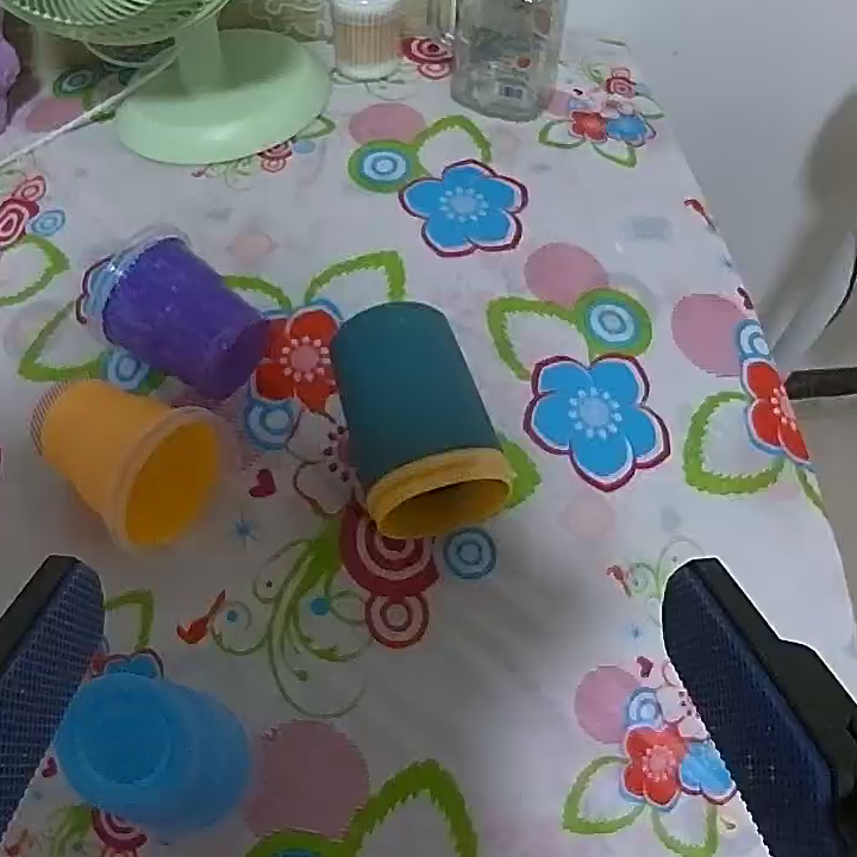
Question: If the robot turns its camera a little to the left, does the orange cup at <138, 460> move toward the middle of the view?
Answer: Yes.

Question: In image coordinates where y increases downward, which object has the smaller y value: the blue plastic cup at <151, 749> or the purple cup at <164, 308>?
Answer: The purple cup.

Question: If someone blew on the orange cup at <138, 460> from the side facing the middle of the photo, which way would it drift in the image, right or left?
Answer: Left.

